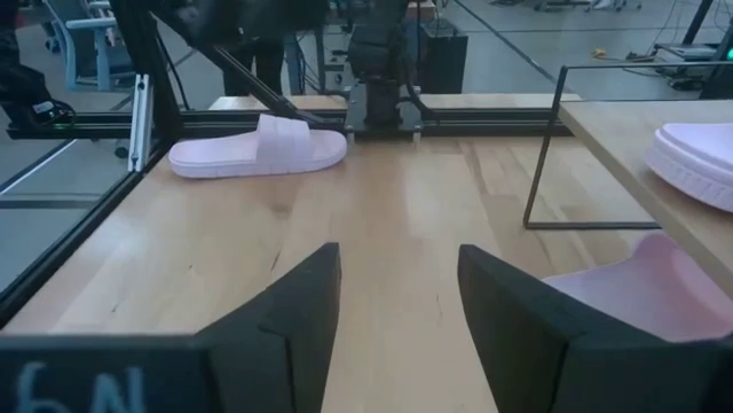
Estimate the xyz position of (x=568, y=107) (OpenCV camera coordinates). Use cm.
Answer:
(18.8, -9.1, 34.4)

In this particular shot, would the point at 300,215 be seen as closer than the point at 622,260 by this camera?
No

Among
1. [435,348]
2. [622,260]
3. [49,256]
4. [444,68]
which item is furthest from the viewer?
[444,68]

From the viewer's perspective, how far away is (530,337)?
0.220ft

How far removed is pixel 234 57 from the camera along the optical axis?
561 millimetres

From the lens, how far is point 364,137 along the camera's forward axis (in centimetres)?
61.4

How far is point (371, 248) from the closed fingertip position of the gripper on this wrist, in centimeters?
30.0

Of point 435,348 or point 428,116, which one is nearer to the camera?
point 435,348

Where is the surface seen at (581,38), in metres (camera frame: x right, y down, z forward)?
(2.259, -1.750, 3.876)

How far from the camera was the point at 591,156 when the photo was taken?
0.554 meters

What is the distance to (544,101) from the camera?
2.362 ft

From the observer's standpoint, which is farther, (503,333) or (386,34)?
(386,34)

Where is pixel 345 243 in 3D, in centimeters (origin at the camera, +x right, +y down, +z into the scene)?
(-2.3, 4.3, 41.6)

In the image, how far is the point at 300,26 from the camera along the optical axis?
0.299 metres

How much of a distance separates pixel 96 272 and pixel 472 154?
0.503 m

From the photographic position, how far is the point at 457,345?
31.1cm

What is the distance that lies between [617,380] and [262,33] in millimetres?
293

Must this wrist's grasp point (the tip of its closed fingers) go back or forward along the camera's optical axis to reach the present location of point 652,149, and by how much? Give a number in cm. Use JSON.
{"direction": "forward", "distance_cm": 12.6}

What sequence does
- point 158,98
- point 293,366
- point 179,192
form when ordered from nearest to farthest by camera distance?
point 293,366 → point 179,192 → point 158,98

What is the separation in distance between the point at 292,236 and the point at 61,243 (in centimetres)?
26.4

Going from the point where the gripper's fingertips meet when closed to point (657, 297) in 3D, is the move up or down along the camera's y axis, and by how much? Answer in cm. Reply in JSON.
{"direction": "down", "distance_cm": 6.0}

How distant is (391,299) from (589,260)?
0.700ft

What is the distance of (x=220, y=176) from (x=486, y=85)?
2971 millimetres

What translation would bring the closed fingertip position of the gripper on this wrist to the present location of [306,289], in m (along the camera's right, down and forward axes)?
(-0.023, -0.001, -0.034)

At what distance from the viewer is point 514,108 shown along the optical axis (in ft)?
2.157

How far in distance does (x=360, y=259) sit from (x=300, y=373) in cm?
32.7

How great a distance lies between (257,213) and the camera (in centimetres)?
46.3
